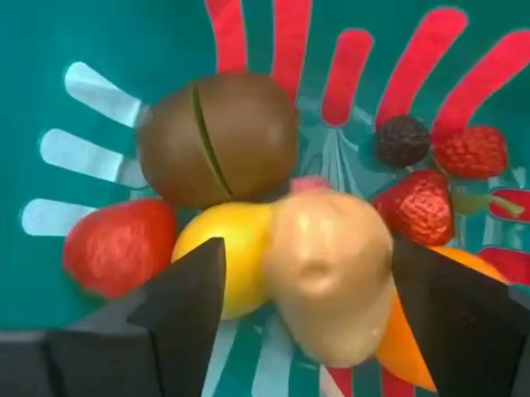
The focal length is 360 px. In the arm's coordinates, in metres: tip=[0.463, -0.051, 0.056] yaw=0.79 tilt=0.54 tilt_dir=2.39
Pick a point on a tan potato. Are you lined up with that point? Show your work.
Tan potato: pixel (330, 273)
Spot straight below the gripper: (303, 260)
Offset right in the picture: about 0.007 m
Offset up in the picture: about -0.003 m
Picture right, in the arm's axes = (cos(yaw), sin(yaw)) = (cos(0.79), sin(0.79)) = (0.704, 0.710)
Picture up, in the arm's axes = (-sin(yaw), cos(yaw)) = (-0.710, 0.704)
Move = offset right * picture right + offset up * picture up = 0.007 * (0.704, 0.710) + (-0.003) * (-0.710, 0.704) = (0.007, 0.003) m
Goal = tip + move = (0.463, -0.051) + (0.007, 0.003) = (0.470, -0.048) m
Length of the move = sqrt(0.007^2 + 0.003^2) = 0.008 m
Lined up (within 0.02 m)? 0.008 < 0.02, so yes
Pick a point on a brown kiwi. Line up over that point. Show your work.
Brown kiwi: pixel (218, 138)
Spot straight below the gripper: (303, 260)
Offset right in the picture: about -0.029 m
Offset up in the picture: about 0.043 m
Picture right, in the arm's axes = (cos(yaw), sin(yaw)) = (cos(0.79), sin(0.79)) = (0.704, 0.710)
Picture up, in the arm's axes = (-sin(yaw), cos(yaw)) = (-0.710, 0.704)
Move = offset right * picture right + offset up * picture up = -0.029 * (0.704, 0.710) + 0.043 * (-0.710, 0.704) = (-0.051, 0.010) m
Goal = tip + move = (0.463, -0.051) + (-0.051, 0.010) = (0.412, -0.041) m
Length of the move = sqrt((-0.051)^2 + 0.010^2) = 0.052 m
Lined up to begin with (within 0.02 m)? 0.052 >= 0.02, so no
